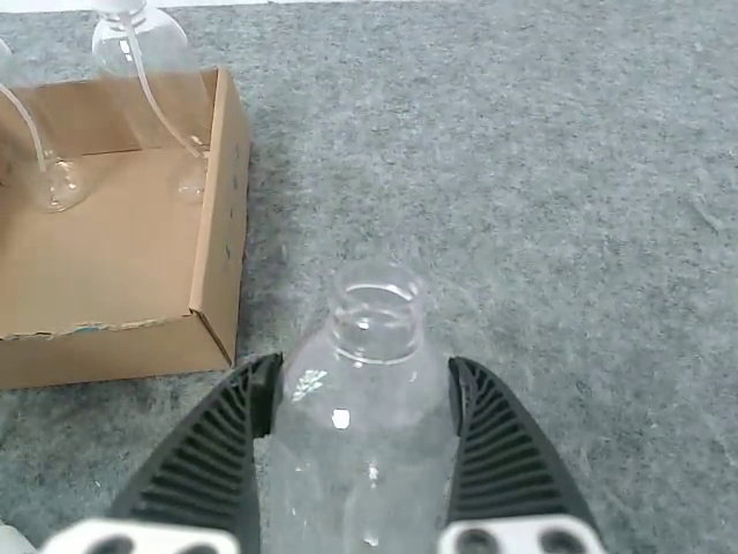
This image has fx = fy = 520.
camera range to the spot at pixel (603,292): 265 millimetres
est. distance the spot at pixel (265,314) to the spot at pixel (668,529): 200 millimetres
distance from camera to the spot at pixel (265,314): 266 millimetres
